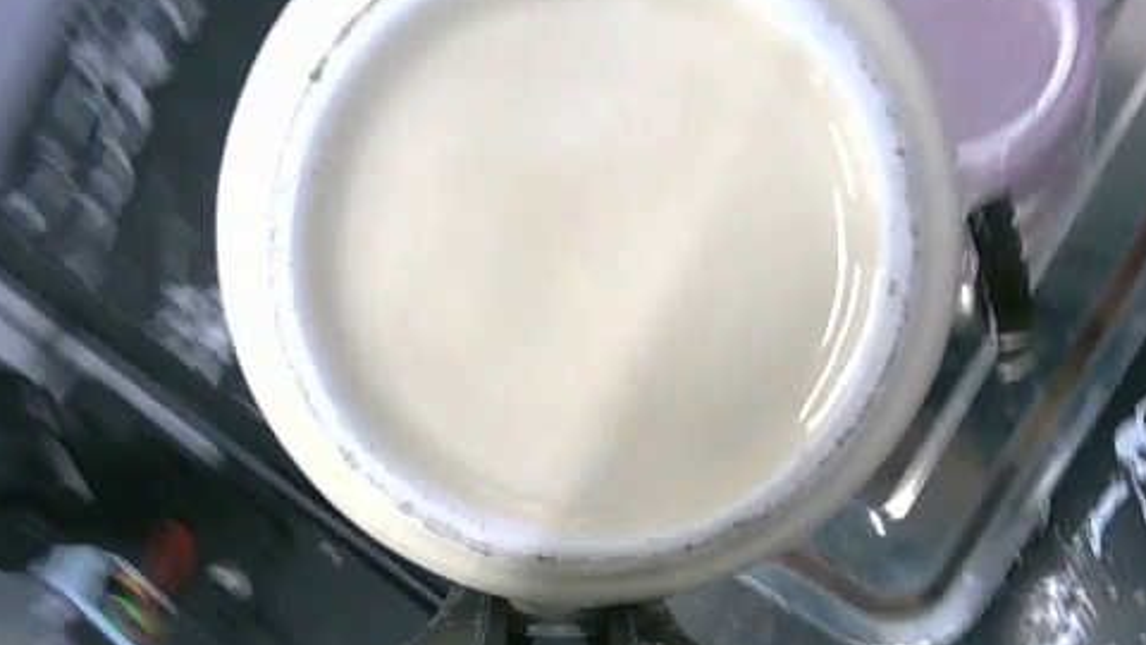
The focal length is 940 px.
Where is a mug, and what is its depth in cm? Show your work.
Pixel: (590, 256)
Edge pixels: (218, 238), (951, 238)
Apparent span = 951 - 218 = 733 px
Actual span ~ 7.9 cm
Depth = focal length * actual span / apparent span = 940 * 7.9 / 733 = 10.1 cm
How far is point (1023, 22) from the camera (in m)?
0.27
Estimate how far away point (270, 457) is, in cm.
48.2
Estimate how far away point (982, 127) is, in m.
0.27
